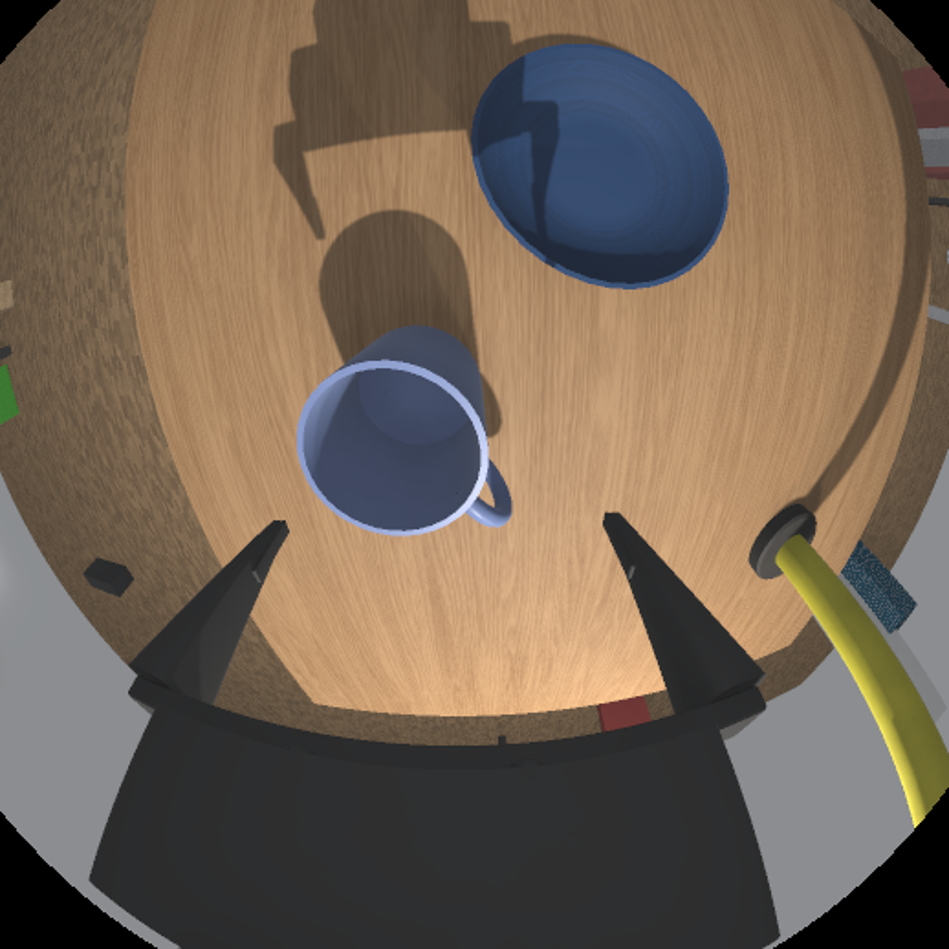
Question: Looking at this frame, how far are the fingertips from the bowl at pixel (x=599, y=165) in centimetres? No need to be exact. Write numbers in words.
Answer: twenty-one centimetres

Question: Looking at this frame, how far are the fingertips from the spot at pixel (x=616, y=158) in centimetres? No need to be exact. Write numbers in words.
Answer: twenty-two centimetres

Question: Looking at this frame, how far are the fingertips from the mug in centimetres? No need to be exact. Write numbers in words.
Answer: fourteen centimetres

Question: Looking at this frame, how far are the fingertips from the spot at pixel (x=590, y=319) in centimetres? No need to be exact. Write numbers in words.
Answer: sixteen centimetres

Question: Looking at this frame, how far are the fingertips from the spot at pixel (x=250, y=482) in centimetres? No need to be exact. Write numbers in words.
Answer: twenty-three centimetres

